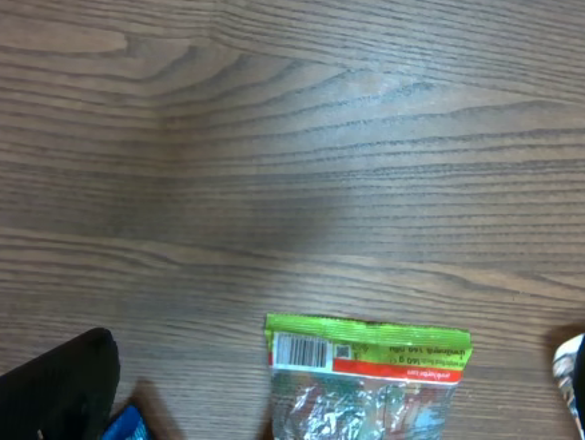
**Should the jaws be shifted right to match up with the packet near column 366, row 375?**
Yes.

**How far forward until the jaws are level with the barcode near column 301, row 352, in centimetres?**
13.4 cm.

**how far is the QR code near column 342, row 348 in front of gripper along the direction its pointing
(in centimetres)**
14.0 cm.

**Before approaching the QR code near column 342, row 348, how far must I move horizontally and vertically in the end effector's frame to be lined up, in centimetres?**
Right: 0.2 cm, down: 13.8 cm.

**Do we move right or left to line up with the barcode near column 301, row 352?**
Left.

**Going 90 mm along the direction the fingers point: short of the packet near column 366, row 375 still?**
Yes.

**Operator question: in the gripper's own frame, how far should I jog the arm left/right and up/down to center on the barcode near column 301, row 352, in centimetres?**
Left: 2.4 cm, down: 13.5 cm.

